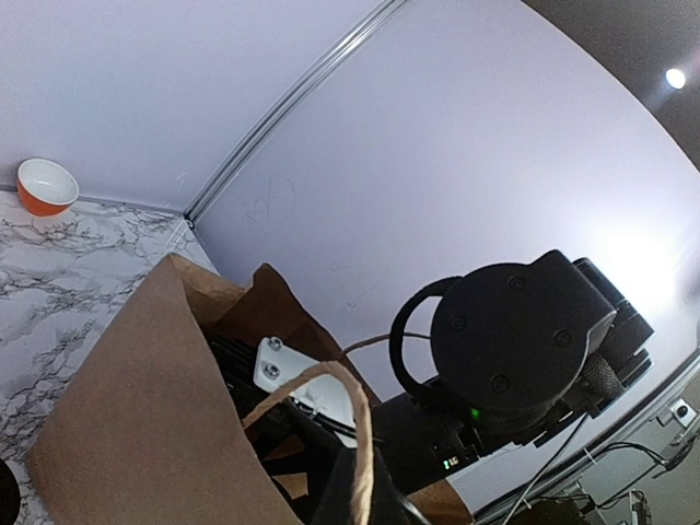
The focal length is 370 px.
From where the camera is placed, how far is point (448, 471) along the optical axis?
171 millimetres

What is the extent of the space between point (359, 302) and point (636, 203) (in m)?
0.61

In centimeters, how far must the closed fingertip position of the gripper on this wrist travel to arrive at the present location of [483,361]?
5.4

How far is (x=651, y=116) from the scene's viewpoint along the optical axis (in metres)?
0.55

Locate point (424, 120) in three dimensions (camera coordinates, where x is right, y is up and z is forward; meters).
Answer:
(0.142, 0.309, 0.717)

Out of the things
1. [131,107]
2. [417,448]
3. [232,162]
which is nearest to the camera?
[417,448]

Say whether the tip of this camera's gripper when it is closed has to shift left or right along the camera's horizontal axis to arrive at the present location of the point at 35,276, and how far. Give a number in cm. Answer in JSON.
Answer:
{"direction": "left", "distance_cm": 45.3}

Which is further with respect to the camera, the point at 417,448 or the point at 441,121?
the point at 441,121

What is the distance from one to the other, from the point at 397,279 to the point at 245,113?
50.0 centimetres

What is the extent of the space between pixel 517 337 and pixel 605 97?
2.487ft

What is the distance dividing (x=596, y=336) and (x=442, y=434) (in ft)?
0.30

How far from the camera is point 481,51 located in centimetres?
67.3

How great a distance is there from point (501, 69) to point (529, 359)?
0.75m

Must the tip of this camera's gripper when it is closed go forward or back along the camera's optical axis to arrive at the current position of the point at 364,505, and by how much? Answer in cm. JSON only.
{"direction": "back", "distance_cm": 2.8}

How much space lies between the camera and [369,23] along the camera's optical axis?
2.421ft

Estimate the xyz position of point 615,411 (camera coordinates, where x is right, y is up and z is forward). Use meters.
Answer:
(0.523, -0.287, 0.584)

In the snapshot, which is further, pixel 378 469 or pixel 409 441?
pixel 409 441

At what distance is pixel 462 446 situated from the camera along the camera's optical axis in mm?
169

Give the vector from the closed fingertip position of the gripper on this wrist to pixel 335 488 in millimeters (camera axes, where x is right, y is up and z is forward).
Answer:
(-6, 5, -22)

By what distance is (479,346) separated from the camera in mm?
121

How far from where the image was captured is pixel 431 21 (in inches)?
27.82

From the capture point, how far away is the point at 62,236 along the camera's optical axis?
0.47m

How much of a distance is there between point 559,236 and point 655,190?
0.24 meters

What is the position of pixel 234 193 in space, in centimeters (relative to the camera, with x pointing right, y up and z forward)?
(-30.2, 18.9, 86.9)

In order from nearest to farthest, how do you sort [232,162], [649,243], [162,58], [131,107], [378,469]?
[378,469] < [162,58] < [131,107] < [649,243] < [232,162]

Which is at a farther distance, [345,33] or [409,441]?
[345,33]

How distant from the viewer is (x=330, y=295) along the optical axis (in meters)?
0.78
